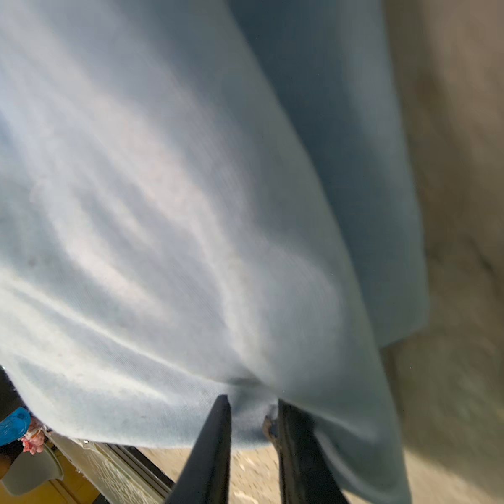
The cloth at (x=44, y=114) sits nine centimetres from the gripper's fingertips.
